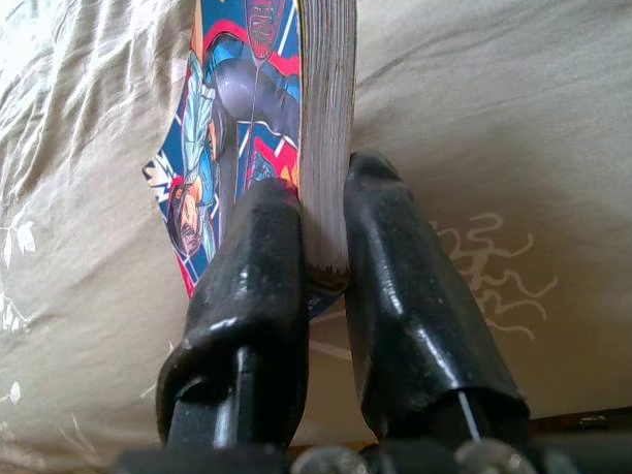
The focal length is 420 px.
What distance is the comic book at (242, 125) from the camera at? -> 15.5 centimeters
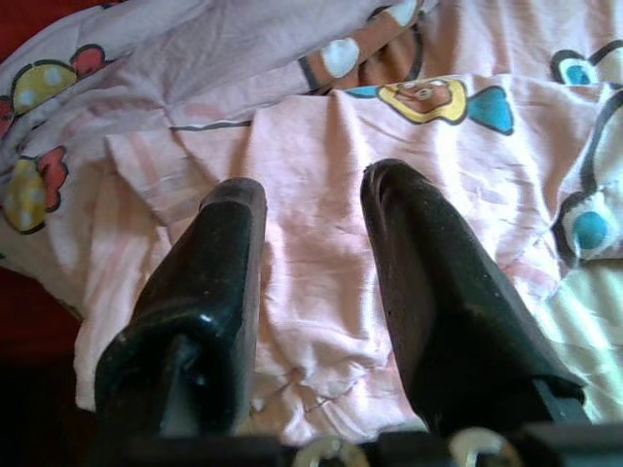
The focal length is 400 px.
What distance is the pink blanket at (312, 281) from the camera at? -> 25.8 centimeters
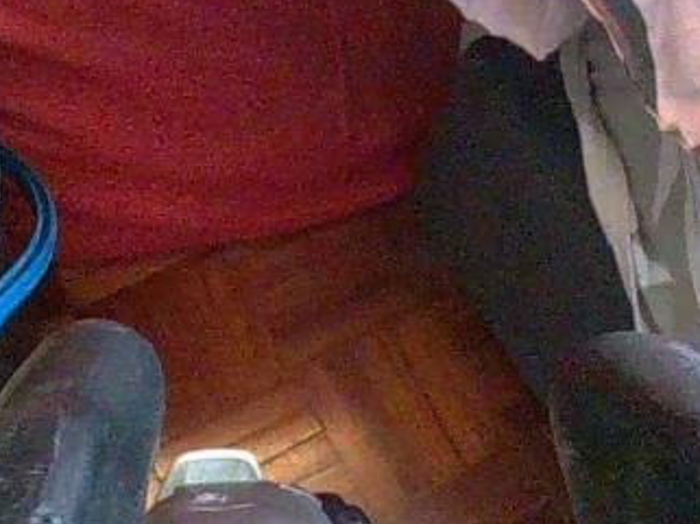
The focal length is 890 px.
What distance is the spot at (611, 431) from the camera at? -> 8.8 centimeters
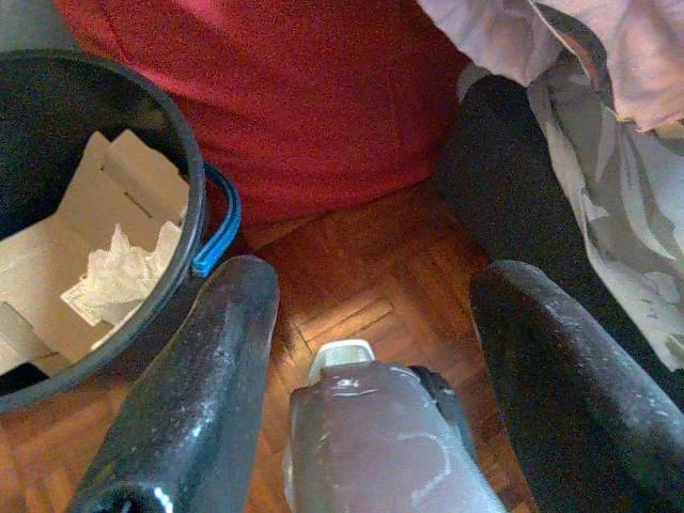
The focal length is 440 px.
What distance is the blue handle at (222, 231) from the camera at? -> 32.3 centimeters
